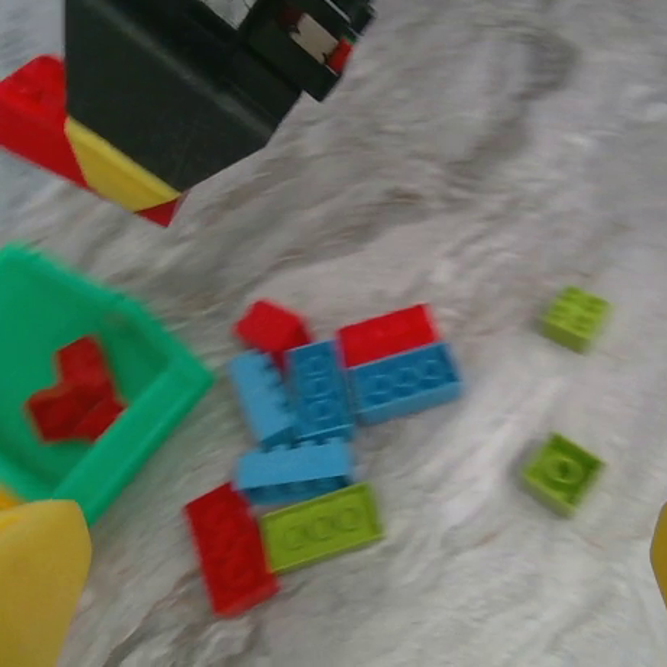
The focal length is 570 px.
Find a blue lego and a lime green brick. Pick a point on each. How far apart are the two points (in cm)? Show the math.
Blue lego: at (405, 384), depth: about 33.8 cm
Lime green brick: at (313, 530), depth: about 31.3 cm
Gap across the image: about 9.5 cm
Depth gap = 33.8 - 31.3 = 2.5 cm
Straight-line distance = sqrt(gap across the image^2 + depth gap^2) = sqrt(9.5^2 + 2.5^2) = 9.8 cm
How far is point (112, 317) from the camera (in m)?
0.37
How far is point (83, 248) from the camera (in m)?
0.51
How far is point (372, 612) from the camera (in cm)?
29.2
